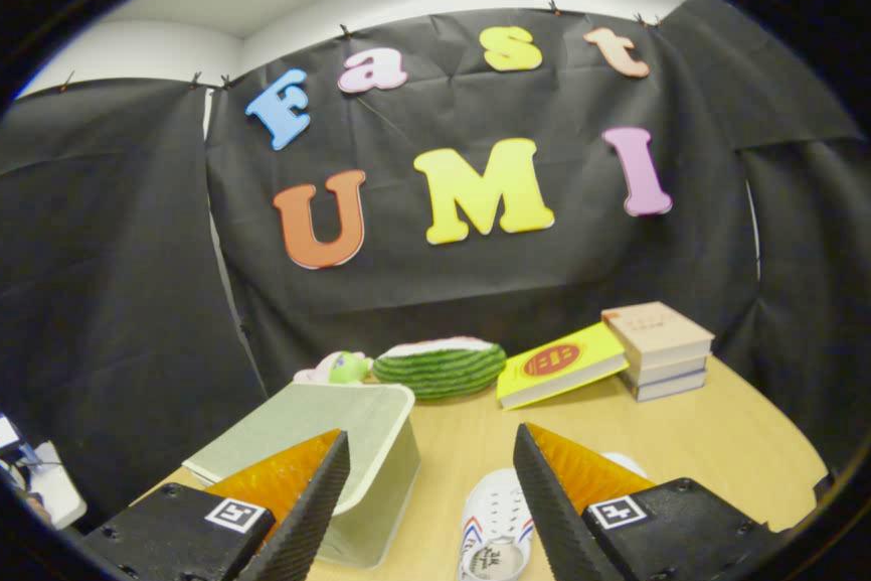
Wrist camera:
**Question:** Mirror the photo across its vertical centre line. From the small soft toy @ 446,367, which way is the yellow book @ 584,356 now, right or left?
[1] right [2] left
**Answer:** [2]

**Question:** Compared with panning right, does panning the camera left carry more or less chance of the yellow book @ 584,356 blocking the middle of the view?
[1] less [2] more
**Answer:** [1]

